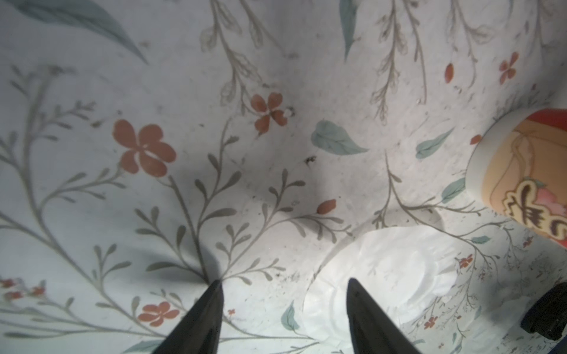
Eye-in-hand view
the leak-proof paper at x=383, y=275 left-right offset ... Right 2.9 in
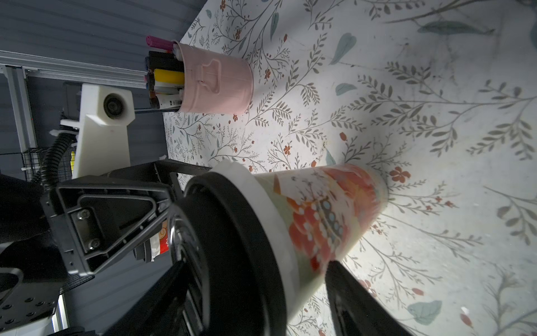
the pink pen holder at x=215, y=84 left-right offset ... Left 2.7 in
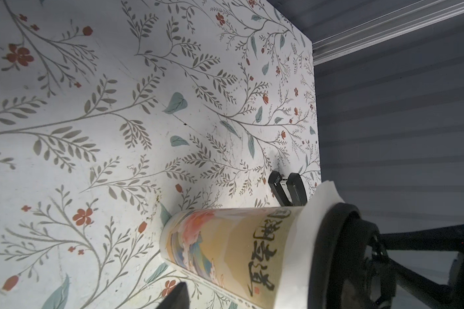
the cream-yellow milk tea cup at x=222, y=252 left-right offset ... Left 1.1 in
